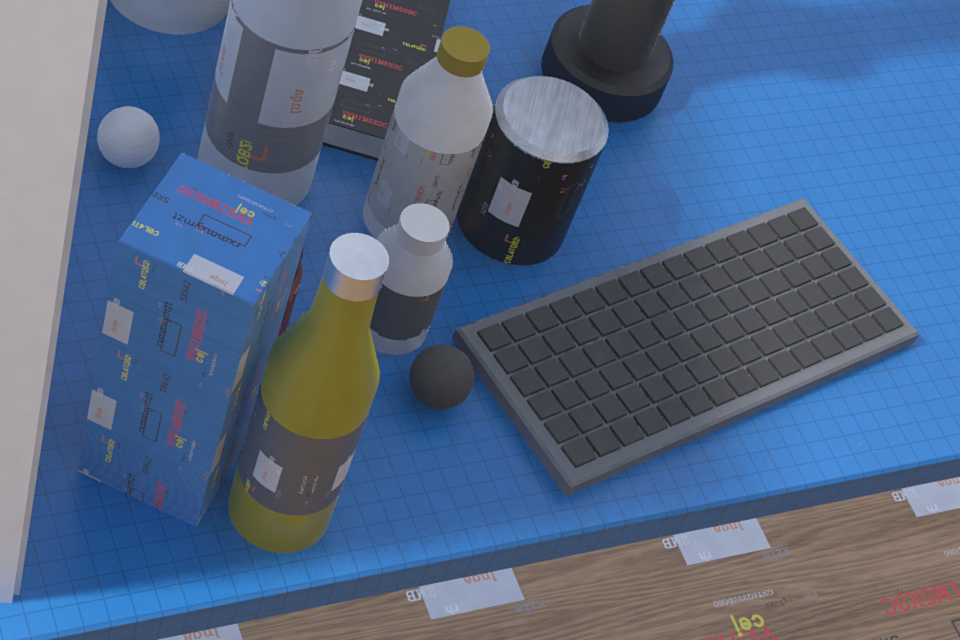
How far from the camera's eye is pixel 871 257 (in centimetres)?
143.2

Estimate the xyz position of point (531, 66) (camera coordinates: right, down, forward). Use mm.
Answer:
(37, -182, 1466)

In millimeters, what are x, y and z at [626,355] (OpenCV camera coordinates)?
(93, 23, 1300)

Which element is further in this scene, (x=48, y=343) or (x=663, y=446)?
(x=663, y=446)

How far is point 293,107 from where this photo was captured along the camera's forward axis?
48.88 inches

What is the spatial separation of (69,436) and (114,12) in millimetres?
354

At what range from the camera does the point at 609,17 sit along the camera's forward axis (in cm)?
140.2

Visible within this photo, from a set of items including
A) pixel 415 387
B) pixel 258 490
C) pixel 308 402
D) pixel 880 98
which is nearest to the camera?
pixel 308 402

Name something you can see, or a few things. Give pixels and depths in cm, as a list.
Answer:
- ball (441, 377): 122.6 cm
- can (532, 170): 126.9 cm

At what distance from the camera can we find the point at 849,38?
157.6cm

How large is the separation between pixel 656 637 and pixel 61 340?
1.25 m

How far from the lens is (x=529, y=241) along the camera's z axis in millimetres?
1319

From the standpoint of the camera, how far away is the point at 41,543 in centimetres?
112.9

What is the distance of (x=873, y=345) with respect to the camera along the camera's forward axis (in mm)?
1361

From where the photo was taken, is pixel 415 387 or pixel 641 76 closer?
pixel 415 387

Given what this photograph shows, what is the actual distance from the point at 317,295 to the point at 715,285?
0.40 metres

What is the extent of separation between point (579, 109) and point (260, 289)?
1.141 ft

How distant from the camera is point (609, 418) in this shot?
1.26m
